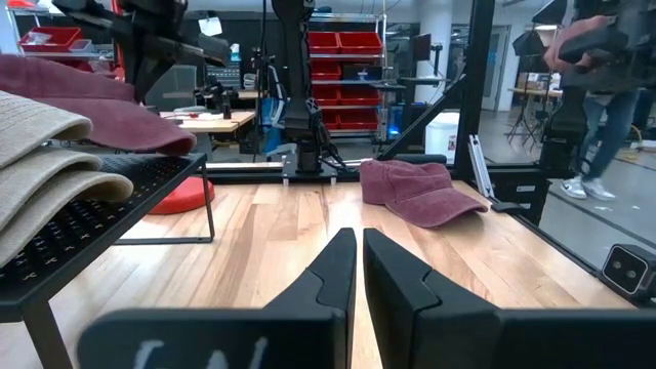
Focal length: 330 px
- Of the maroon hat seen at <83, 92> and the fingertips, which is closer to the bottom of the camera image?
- the fingertips
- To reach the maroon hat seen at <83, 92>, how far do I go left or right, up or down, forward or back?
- 0.267 m left, 0.032 m up, 0.255 m forward
